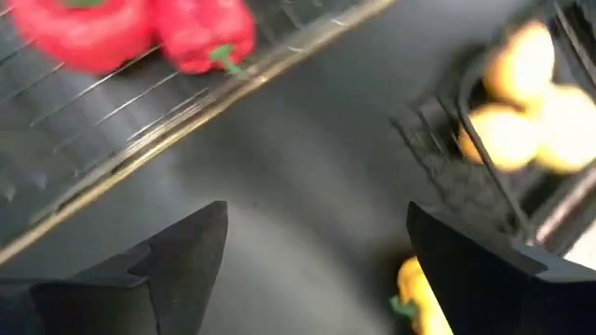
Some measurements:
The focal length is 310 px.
vertical aim offset for the yellow pepper seen at column 414, row 303, gripper frame (cm; positive means up) = -17
finger alignment to the red pepper seen at column 91, row 33 (cm; positive means right and up) = [-13, 7]
the yellow pepper seen at column 414, row 303 lateral position vs fingertips (cm; use signs: + is right) = 10
